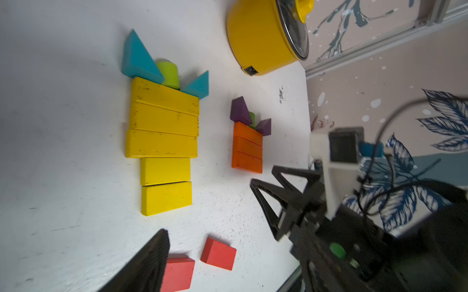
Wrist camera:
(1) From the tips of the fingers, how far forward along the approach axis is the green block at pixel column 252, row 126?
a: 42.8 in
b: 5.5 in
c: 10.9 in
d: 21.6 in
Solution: c
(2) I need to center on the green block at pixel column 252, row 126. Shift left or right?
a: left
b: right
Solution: b
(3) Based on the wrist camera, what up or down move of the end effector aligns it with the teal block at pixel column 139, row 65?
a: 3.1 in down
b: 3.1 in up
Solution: b
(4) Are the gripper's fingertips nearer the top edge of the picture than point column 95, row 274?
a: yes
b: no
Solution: a
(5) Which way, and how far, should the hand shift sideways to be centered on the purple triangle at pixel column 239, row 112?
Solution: 0.5 in right
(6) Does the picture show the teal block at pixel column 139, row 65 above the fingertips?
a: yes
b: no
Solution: a
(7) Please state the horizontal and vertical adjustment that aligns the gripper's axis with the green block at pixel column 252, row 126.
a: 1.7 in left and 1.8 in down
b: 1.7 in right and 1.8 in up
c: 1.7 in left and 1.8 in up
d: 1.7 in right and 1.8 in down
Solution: d
